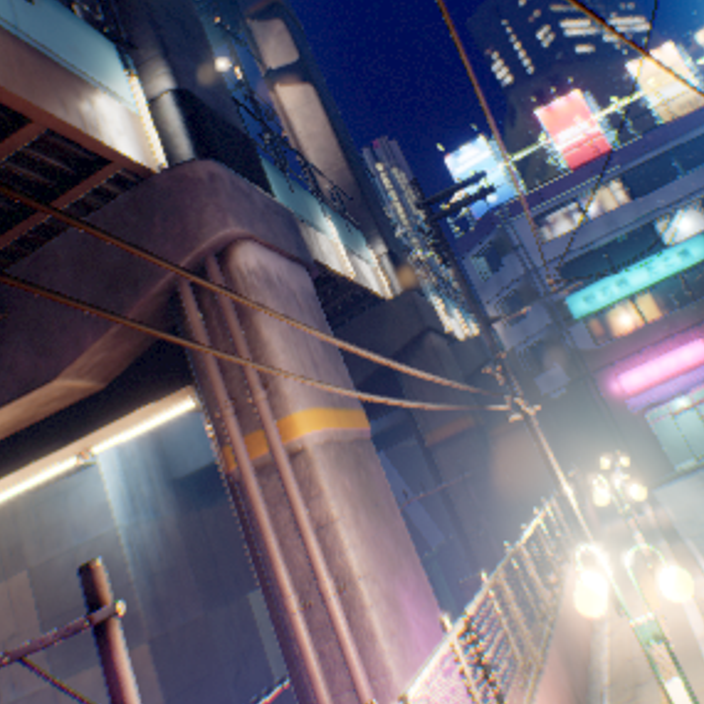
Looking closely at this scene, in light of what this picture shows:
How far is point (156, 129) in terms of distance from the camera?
12.6 m

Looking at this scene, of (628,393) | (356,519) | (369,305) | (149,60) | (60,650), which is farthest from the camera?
(628,393)

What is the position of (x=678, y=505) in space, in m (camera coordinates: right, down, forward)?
(11.59, 5.09, 29.60)

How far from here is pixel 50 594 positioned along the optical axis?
23.8 meters

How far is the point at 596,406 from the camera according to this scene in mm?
40822

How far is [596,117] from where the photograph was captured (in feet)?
138

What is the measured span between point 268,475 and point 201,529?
1653 cm

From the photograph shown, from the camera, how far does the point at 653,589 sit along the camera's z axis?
17.4 m

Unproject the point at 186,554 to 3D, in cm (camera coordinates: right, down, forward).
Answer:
(-508, 590, 2606)

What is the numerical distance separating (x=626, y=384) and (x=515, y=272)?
7.93m

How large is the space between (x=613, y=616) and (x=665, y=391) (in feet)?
83.2

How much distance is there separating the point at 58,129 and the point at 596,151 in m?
37.3

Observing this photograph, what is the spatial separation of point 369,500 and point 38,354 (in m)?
5.52

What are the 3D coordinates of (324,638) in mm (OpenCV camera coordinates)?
(-351, 3622, 11410)

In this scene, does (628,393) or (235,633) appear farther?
(628,393)

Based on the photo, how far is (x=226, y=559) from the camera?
28212 mm

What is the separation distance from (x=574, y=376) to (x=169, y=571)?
79.6 ft

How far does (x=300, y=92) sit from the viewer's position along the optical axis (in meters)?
27.4

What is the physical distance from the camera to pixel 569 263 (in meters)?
42.6

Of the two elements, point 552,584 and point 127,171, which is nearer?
point 127,171

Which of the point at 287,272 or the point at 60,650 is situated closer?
the point at 287,272

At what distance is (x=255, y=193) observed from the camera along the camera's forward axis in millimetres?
13522

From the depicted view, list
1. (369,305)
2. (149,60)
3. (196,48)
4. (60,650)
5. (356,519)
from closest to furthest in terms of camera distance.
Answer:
1. (356,519)
2. (149,60)
3. (196,48)
4. (60,650)
5. (369,305)
